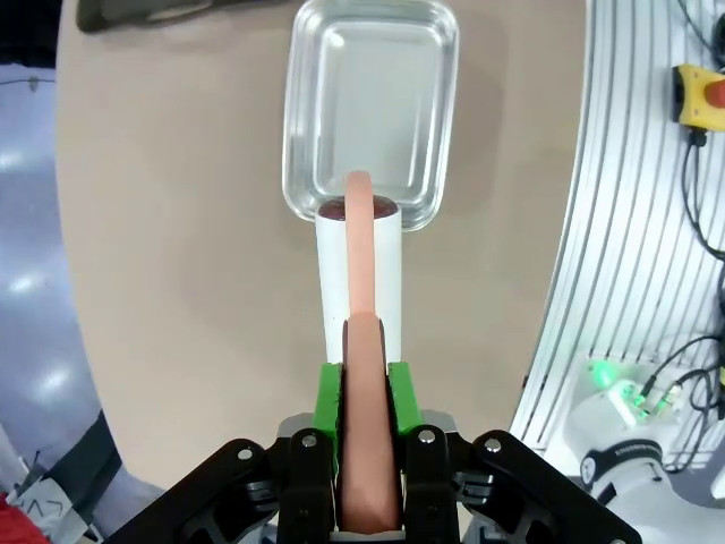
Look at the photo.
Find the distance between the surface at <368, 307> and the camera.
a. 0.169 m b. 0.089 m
a
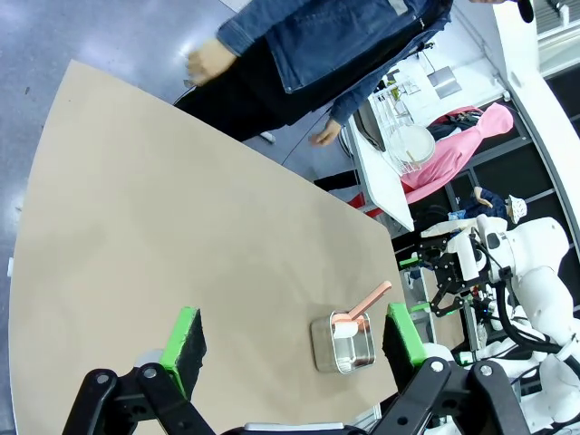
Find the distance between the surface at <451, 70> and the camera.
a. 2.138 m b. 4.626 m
b
